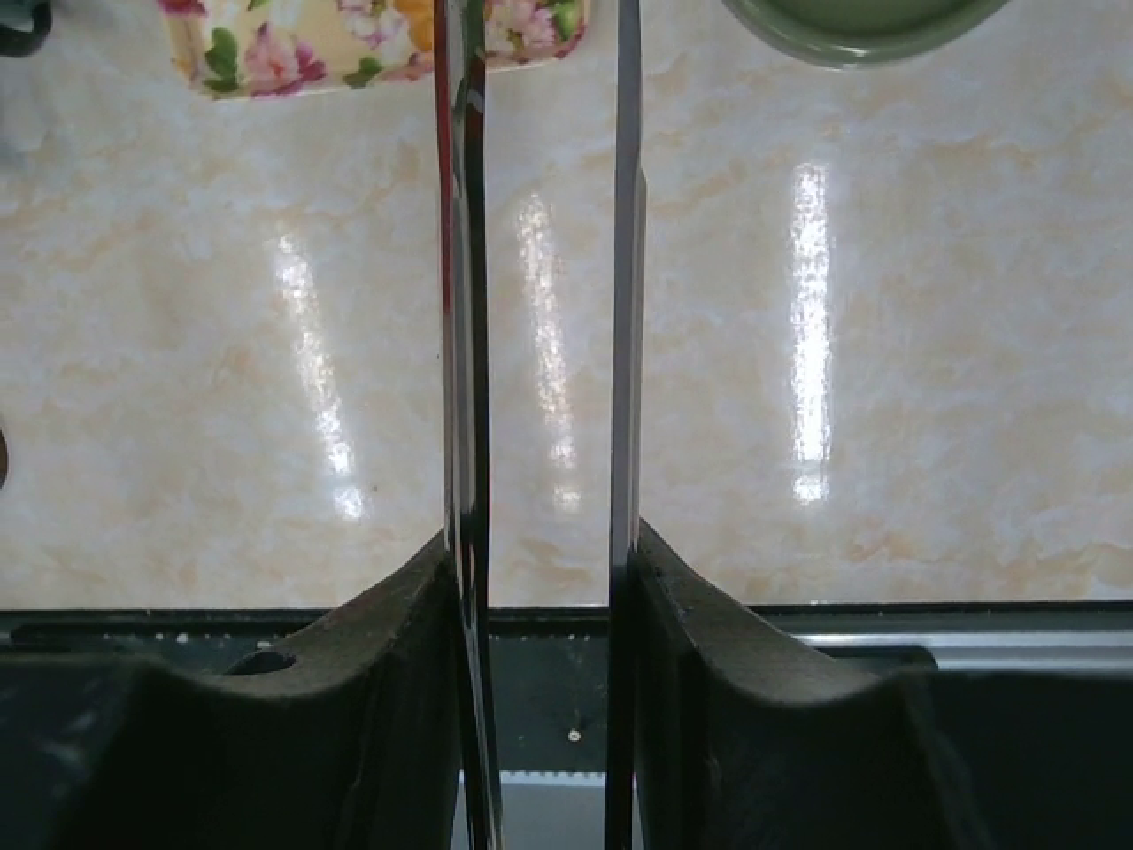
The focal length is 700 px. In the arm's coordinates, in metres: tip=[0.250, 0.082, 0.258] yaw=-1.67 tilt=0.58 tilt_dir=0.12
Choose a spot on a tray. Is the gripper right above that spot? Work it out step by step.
Tray: at (238, 48)
Where the gripper would land: (616, 334)
Gap right in the picture: about -0.199 m
Gap up in the picture: about 0.143 m
Picture right, in the arm's axes = (cos(yaw), sin(yaw)) = (cos(-1.67), sin(-1.67)) = (-0.099, -0.995)
Picture up, in the arm's axes = (-sin(yaw), cos(yaw)) = (0.995, -0.099)
Move = gap right * picture right + gap up * picture up = -0.199 * (-0.099, -0.995) + 0.143 * (0.995, -0.099) = (0.162, 0.184) m
New position = tip + move = (0.250, 0.082) + (0.162, 0.184) = (0.412, 0.266) m
Distance to move = sqrt(0.162^2 + 0.184^2) = 0.245 m
Lined up (within 0.02 m)? 0.245 >= 0.02, so no
